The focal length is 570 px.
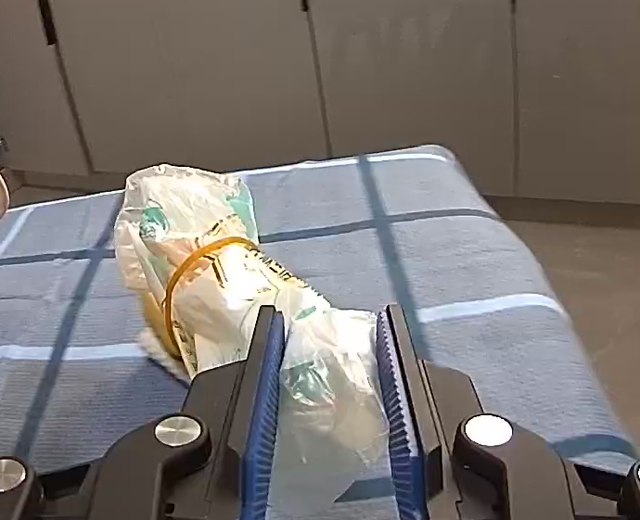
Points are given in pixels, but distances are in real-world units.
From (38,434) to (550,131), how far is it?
1.07m

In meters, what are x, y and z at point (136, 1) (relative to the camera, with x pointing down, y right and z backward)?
(-0.629, -0.459, -1.263)

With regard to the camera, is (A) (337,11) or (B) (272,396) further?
(A) (337,11)

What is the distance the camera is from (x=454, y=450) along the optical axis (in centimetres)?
8.0

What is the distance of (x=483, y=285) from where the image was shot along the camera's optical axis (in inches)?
12.67

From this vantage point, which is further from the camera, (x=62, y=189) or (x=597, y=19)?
(x=62, y=189)

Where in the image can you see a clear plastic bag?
(222,279)

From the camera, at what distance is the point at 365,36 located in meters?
1.11

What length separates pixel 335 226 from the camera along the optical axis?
1.324ft

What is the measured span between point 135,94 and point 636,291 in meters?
1.29

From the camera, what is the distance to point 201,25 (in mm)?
1235

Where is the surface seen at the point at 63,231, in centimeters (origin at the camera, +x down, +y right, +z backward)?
(-1.9, -21.3, -44.4)

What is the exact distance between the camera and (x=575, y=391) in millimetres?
247

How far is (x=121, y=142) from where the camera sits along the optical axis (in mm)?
1551

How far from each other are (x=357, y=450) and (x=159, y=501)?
5.2 cm

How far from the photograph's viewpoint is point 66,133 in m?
1.62

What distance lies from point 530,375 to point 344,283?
0.13m

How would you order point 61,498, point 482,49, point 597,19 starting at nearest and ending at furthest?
point 61,498, point 597,19, point 482,49
